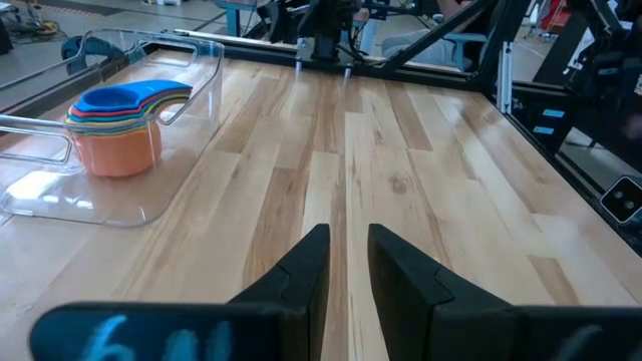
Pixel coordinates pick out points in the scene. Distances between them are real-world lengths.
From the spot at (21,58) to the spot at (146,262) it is 368.4 cm.
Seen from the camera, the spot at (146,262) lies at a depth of 26.6 cm.
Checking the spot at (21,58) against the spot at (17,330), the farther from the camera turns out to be the spot at (21,58).
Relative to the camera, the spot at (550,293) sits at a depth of 28.9 cm.
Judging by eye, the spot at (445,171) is 43.8 cm from the camera.
